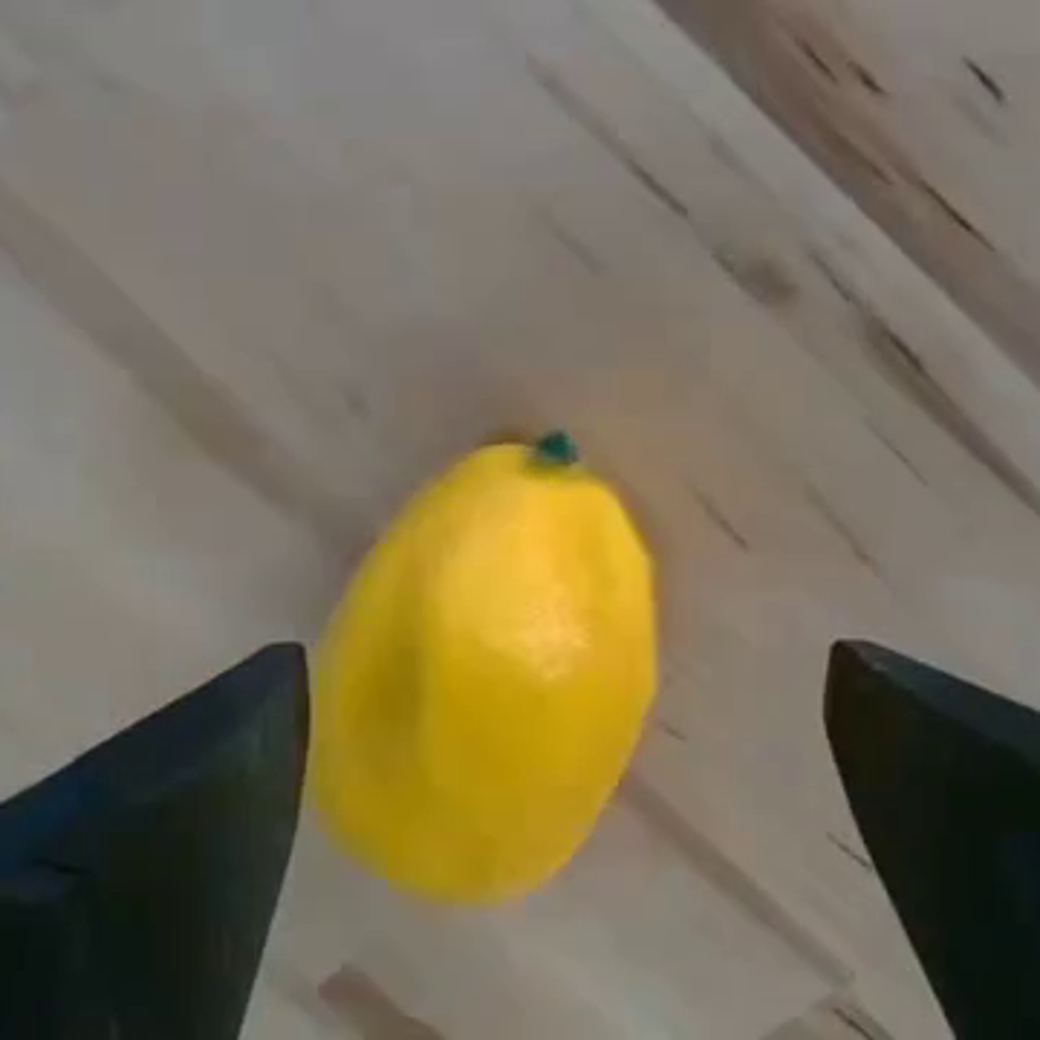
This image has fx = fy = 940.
Operator: How wide is the yellow toy lemon, for grasping purposes, in millimeters?
Robot: 46
Operator: Tell me how far into the scene the yellow toy lemon sits, measured from the camera. Report lengths in millimeters.
Robot: 122
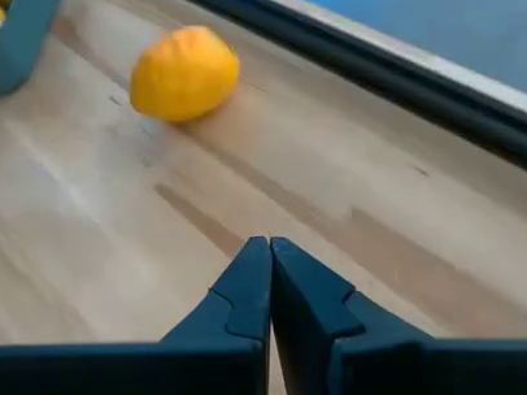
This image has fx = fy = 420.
Operator: Tell me how far into the scene the yellow toy lemon at pixel [184, 73] sits, measured from the camera. Report lengths in millimeters.
Robot: 267
